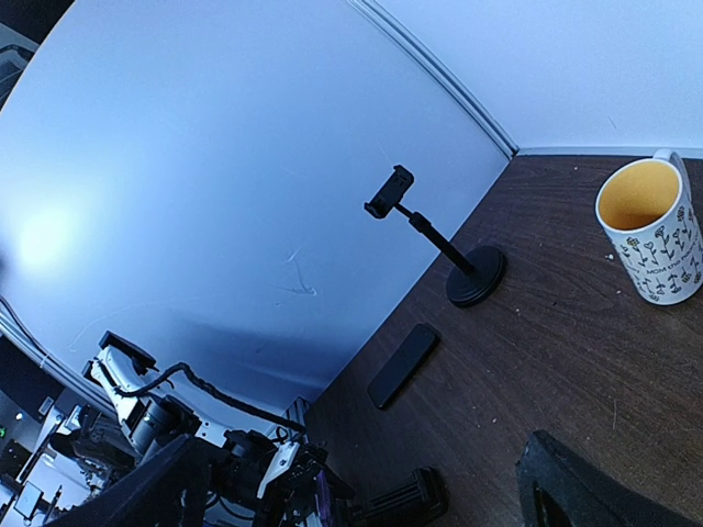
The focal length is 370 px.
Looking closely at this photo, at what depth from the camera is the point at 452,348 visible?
51.6cm

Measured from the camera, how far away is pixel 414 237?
0.76 metres

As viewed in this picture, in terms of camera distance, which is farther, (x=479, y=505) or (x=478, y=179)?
(x=478, y=179)

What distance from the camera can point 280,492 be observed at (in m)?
0.34

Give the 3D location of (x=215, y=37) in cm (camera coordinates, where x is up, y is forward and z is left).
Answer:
(41.8, 57.9, 26.4)

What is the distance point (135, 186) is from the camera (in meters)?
0.61

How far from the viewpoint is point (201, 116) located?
611mm

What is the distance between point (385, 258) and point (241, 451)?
1.491 ft

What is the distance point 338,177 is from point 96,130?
1.610 feet

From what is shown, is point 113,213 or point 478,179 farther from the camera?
point 478,179

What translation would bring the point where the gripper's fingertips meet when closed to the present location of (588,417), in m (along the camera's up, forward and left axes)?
(-0.095, 0.194, -0.218)

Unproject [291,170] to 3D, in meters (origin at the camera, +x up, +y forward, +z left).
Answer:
(0.168, 0.675, 0.121)

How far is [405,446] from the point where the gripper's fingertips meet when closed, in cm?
41.6

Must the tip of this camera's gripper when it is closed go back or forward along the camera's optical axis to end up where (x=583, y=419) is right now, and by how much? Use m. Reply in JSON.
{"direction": "forward", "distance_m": 0.196}

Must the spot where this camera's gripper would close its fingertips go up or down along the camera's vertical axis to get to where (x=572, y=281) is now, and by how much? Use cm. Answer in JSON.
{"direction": "up", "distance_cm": 2.9}

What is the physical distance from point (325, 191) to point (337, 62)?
256mm

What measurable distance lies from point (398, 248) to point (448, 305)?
20.6 centimetres

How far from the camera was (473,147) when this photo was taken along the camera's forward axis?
2.457 feet

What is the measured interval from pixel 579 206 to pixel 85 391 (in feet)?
3.33

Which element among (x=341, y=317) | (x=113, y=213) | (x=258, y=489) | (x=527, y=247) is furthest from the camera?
(x=341, y=317)

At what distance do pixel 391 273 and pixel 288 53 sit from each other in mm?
485

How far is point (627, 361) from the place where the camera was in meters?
0.28

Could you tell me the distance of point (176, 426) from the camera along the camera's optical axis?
1.244 ft

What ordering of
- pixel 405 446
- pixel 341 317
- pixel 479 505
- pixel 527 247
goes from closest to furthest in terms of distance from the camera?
pixel 479 505 → pixel 405 446 → pixel 527 247 → pixel 341 317

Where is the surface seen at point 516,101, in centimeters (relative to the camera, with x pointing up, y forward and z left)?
(29.7, 60.9, -29.8)

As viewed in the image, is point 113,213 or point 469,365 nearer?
point 469,365

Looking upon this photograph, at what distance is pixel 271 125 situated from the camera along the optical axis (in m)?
0.65
